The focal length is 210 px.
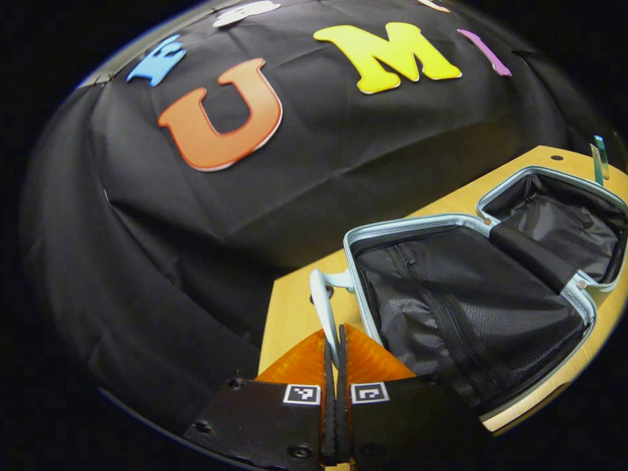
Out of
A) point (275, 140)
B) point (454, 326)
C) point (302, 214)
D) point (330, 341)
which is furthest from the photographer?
point (302, 214)

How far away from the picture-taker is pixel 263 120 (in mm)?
345

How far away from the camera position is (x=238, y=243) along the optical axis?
0.442 m

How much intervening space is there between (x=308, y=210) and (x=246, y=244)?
6.35 inches

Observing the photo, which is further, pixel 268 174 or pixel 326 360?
pixel 268 174

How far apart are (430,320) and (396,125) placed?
39.8cm

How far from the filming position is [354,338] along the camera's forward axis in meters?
0.112

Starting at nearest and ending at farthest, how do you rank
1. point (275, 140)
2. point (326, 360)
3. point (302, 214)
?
point (326, 360) → point (275, 140) → point (302, 214)

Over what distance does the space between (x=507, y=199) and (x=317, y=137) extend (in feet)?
1.264

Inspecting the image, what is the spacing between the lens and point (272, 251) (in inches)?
18.09

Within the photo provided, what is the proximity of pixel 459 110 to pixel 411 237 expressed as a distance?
393 mm

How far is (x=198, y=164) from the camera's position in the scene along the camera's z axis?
0.370m

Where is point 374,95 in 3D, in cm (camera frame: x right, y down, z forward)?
(11.1, -32.3, 31.6)

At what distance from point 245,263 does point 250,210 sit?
0.476 feet

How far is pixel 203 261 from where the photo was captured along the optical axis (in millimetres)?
446

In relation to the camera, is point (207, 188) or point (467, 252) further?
point (207, 188)

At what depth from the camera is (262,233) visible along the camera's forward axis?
0.436 meters

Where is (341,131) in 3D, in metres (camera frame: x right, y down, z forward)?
(0.048, -0.229, 0.354)

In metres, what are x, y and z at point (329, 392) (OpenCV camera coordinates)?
(0.004, 0.072, 0.061)

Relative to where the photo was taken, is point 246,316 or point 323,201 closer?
point 323,201

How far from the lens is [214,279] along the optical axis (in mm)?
466

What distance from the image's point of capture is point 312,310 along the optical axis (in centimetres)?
33.5

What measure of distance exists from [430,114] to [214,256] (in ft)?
2.005
